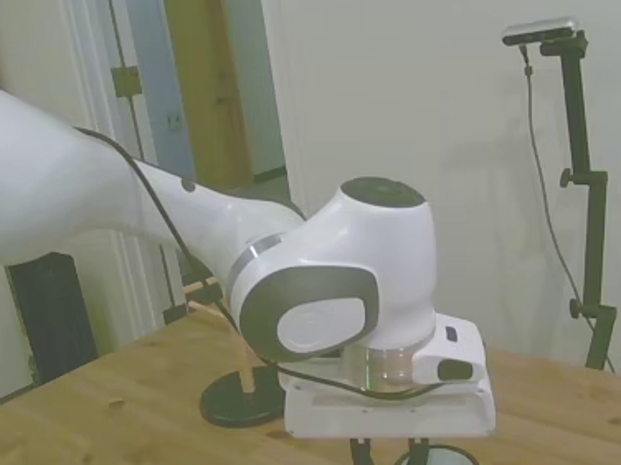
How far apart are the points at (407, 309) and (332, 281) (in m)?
0.080
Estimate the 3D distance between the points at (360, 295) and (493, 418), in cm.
20.4
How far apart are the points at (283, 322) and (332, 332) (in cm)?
4.1
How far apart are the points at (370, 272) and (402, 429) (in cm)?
19.3
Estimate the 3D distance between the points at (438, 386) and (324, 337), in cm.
13.9
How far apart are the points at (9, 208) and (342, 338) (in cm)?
25.2
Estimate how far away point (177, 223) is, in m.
0.554
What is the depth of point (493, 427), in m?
0.605
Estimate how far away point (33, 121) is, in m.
0.401
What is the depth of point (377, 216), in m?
0.499
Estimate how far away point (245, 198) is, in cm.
59.7
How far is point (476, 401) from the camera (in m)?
0.592
